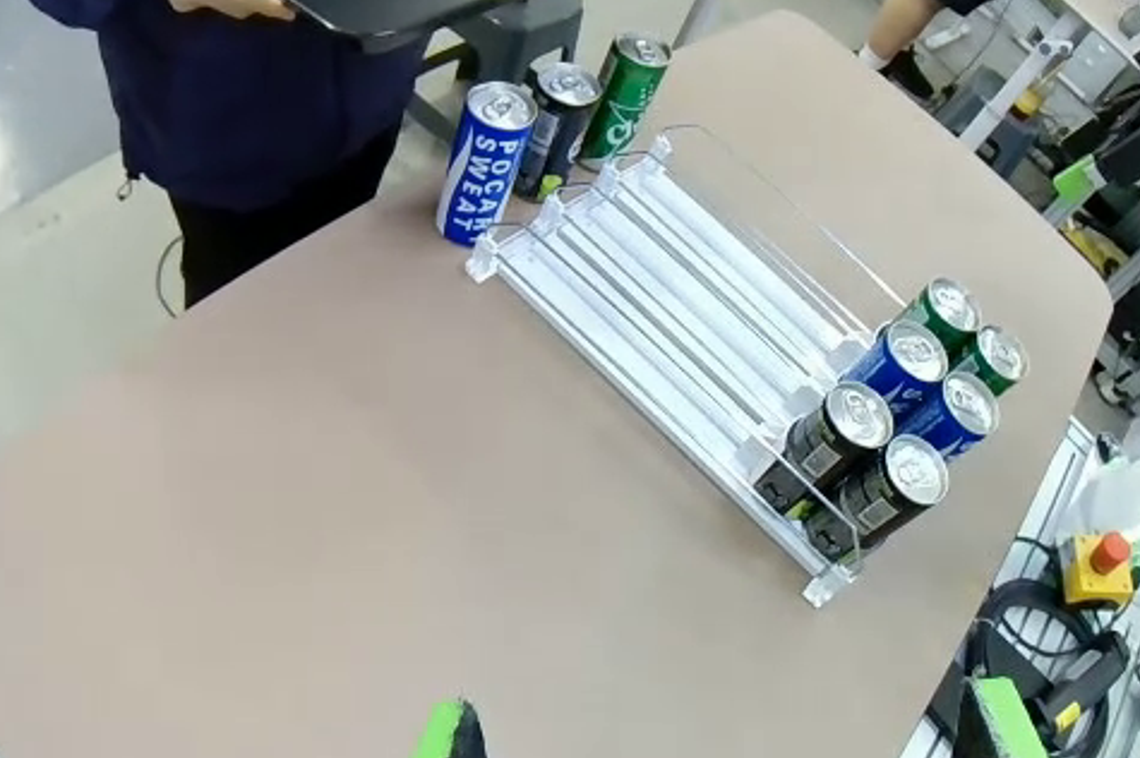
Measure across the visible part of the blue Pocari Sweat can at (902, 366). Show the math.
Real size ~ 5.9 cm
Edges: (873, 343), (937, 395)
Size in pixels = sqrt((937 - 873)**2 + (395 - 343)**2) = 82 px
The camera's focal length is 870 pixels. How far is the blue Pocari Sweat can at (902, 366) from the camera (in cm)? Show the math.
Depth = focal length * real size / size in pixels = 870 * 5.9 / 82 = 62.6 cm
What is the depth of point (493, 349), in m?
0.636
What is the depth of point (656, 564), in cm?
60.5
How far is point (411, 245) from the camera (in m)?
0.653
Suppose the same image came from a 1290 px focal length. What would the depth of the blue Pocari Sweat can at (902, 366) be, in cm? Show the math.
Depth = focal length * real size / size in pixels = 1290 * 5.9 / 82 = 92.8 cm
